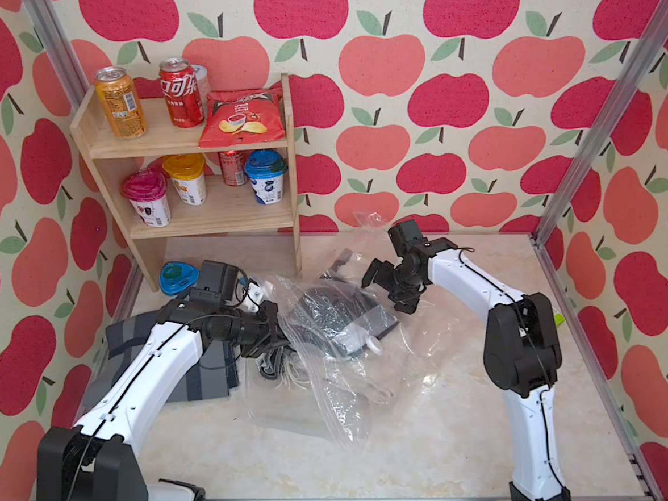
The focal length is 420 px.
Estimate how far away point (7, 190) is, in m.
0.727
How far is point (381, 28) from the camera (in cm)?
86.0
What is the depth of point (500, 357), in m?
0.593
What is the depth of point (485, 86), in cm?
94.8
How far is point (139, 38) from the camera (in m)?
0.860
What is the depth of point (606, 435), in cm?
87.1
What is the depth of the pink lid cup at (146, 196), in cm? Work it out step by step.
True span ≈ 8.5 cm
Opposite edges: (125, 198), (166, 195)
Span in pixels = √((166 − 125)² + (198 − 195)²) = 41 px
Distance = focal length × true span / span in pixels = 420 × 8.5 / 41 = 87.1 cm
